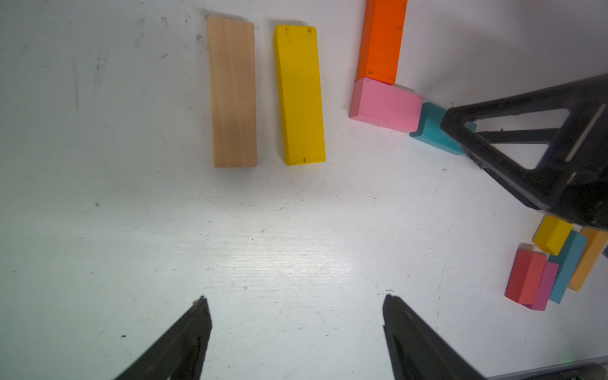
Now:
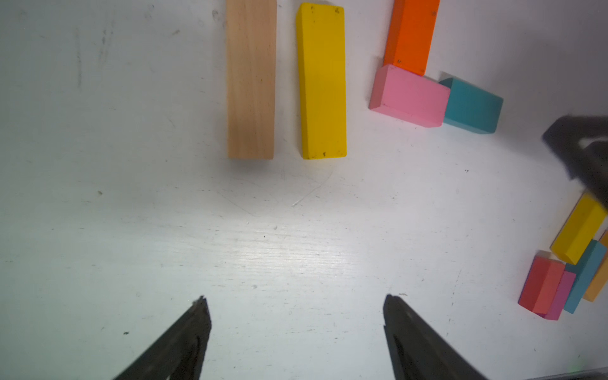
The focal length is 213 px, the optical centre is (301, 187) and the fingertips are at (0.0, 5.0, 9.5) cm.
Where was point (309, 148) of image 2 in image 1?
[290, 155]
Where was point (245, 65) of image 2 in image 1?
[227, 82]
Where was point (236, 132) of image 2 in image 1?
[221, 143]
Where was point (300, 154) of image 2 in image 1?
[283, 161]
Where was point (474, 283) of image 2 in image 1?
[459, 277]
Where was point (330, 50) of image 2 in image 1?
[305, 66]
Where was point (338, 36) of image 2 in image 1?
[312, 53]
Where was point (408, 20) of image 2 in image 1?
[376, 35]
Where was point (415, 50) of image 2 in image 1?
[385, 61]
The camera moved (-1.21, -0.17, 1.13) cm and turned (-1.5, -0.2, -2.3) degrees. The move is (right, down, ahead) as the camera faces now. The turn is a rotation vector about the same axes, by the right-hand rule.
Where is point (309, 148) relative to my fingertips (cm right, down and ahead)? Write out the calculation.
Same point in image 1: (290, 155)
Lens distortion: small
Without the rotation = (290, 155) rotated by (1.5, 0.2, 2.3) degrees = (292, 149)
Shift in x = 292 - 309 = -17 px
Pixels from centre = 292 - 301 = -9 px
Depth = (focal length * move right - pixels from centre * move ahead) / shift = (213 * (-1.21) - (-9) * 1.13) / (-17) = (-257.73 - (-10.17)) / (-17) = -247.56 / (-17) = 14.6 cm
Right of the camera ~ 0.6 cm
Down from the camera ~ -2.5 cm
From the fingertips = (right, down, depth) - fingertips = (0.6, -2.5, 14.6) - (0.0, 5.0, 9.5) = (0.6, -7.5, 5.1) cm
Would the fingertips close on that exact spot? no
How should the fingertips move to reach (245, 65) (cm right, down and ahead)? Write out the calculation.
Same point in image 1: (227, 82)
Lens distortion: small
Without the rotation = (227, 82) rotated by (1.5, 0.2, 2.3) degrees = (231, 72)
Shift in x = 231 - 245 = -14 px
Pixels from centre = 231 - 301 = -70 px
Depth = (focal length * move right - pixels from centre * move ahead) / shift = (213 * (-1.21) - (-70) * 1.13) / (-14) = (-257.73 - (-79.1)) / (-14) = -178.63 / (-14) = 12.8 cm
Right of the camera ~ -3.4 cm
Down from the camera ~ -6.9 cm
From the fingertips = (right, down, depth) - fingertips = (-3.4, -6.9, 12.8) - (0.0, 5.0, 9.5) = (-3.4, -11.9, 3.3) cm
Would the fingertips close on that exact spot? no
